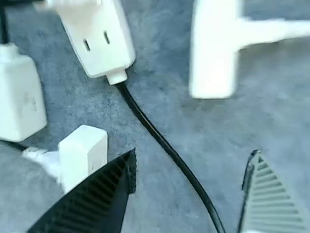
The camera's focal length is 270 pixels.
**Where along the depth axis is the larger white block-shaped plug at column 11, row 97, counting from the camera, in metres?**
Roughly 0.156 metres.

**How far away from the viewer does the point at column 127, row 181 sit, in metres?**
Depth: 0.119 metres.

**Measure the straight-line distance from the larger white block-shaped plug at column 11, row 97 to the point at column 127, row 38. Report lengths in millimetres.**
roughly 75 millimetres

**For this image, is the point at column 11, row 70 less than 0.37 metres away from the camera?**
yes

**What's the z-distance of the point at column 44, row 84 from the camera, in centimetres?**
Looks like 18.1 centimetres.

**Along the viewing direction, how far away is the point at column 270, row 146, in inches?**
The point at column 270, row 146 sits about 7.0 inches away.

